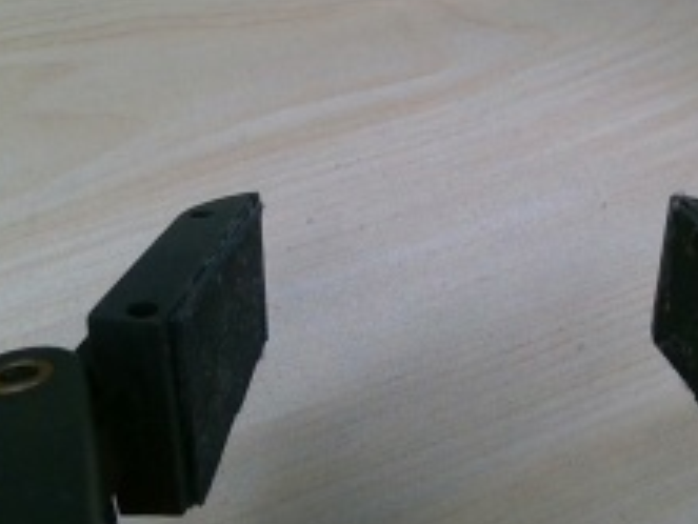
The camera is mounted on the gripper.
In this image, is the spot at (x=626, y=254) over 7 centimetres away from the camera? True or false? true
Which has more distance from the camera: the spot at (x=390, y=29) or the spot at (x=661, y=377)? the spot at (x=390, y=29)
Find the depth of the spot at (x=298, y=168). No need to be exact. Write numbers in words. fifteen centimetres
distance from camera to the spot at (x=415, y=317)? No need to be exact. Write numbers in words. fourteen centimetres
